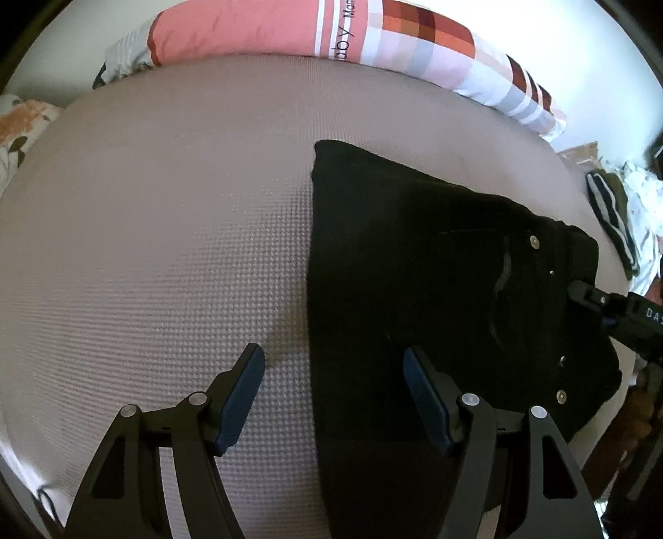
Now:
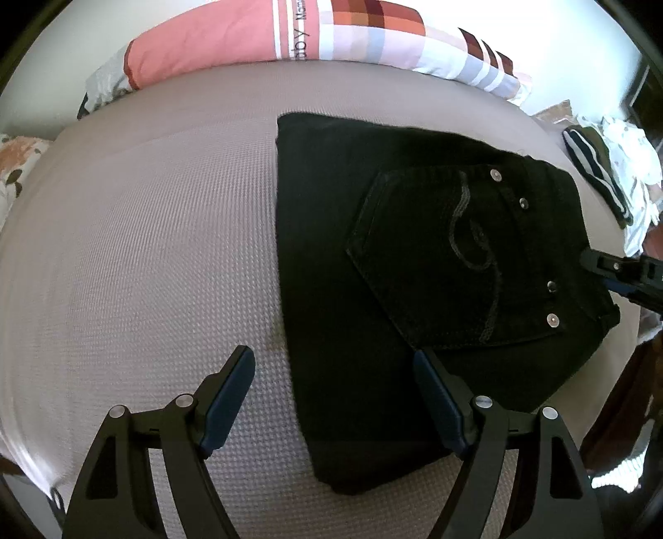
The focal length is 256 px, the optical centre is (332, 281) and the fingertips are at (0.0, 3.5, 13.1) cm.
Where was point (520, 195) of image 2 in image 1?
[551, 266]
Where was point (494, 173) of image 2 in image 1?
[533, 240]
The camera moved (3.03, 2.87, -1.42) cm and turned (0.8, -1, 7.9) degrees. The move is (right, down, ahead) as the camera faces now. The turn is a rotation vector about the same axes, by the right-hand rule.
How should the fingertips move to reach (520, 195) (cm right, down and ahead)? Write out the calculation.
In image 1: (551, 266)
Lens distortion: too large to triangulate
Estimated depth ≈ 14.0 cm
Right of the camera ≈ 13.6 cm
Down from the camera ≈ -6.2 cm
From the fingertips = (right, down, depth) - fingertips = (13.6, -6.2, 14.0) - (0.0, 3.5, 13.1) = (13.6, -9.7, 0.9) cm
Between the fingers? no
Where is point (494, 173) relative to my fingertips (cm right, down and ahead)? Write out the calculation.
In image 1: (533, 240)
Lens distortion: too large to triangulate
Estimated depth ≈ 14.5 cm
Right of the camera ≈ 11.6 cm
Down from the camera ≈ -7.7 cm
From the fingertips = (right, down, depth) - fingertips = (11.6, -7.7, 14.5) - (0.0, 3.5, 13.1) = (11.6, -11.2, 1.4) cm
Between the fingers? no
